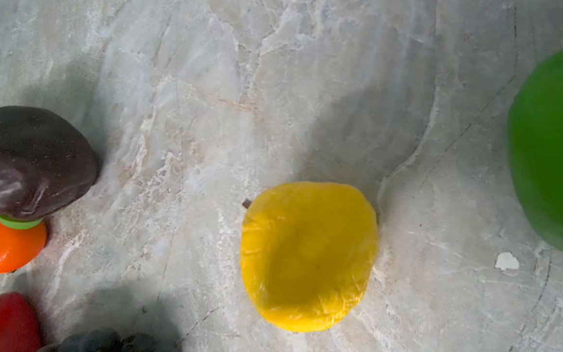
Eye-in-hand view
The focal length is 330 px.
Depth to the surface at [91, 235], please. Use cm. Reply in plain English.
It's roughly 25.1 centimeters from the lens.
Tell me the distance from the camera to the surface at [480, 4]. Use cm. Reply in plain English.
Around 12.9 centimeters.
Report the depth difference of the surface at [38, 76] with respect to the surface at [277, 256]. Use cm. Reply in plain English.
17.9 centimeters more distance.
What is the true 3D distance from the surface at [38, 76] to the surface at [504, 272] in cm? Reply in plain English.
About 33.6 centimeters, straight-line.
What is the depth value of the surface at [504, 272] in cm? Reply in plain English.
Roughly 11.7 centimeters from the viewpoint.
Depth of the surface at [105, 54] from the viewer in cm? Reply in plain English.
About 25.6 centimeters.
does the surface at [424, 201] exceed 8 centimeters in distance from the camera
Yep
